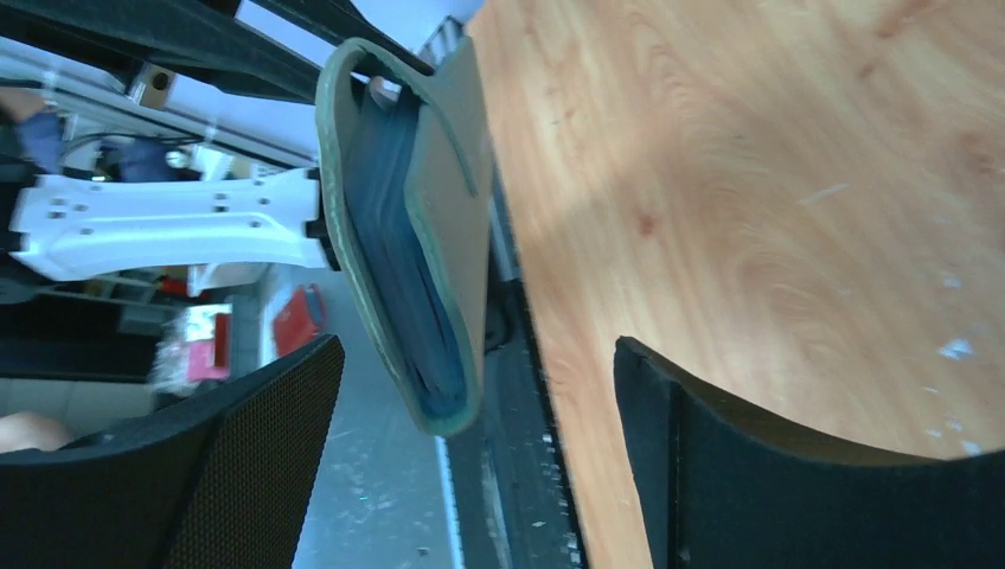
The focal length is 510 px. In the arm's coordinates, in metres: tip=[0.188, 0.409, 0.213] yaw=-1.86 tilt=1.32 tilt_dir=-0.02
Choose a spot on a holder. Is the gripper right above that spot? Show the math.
Holder: at (409, 261)
Going straight down, the gripper lands at: (740, 402)
Error right in the picture ≈ 0.033 m (measured in the arm's xy plane; from this camera angle, the point appears left of the landing spot)
Error up in the picture ≈ 0.005 m
Picture right, in the arm's axes = (cos(yaw), sin(yaw)) = (cos(-1.86), sin(-1.86)) = (-0.285, -0.958)
Picture up, in the arm's axes = (-sin(yaw), cos(yaw)) = (0.958, -0.285)
Move = error right · picture right + error up · picture up = 0.033 · (-0.285, -0.958) + 0.005 · (0.958, -0.285) = (-0.005, -0.033) m
Goal = tip + move = (0.188, 0.409) + (-0.005, -0.033) = (0.183, 0.376) m
Distance to move = √((-0.005)² + (-0.033)²) = 0.033 m
Lined up (within 0.02 m)? 0.033 ≥ 0.02, so no
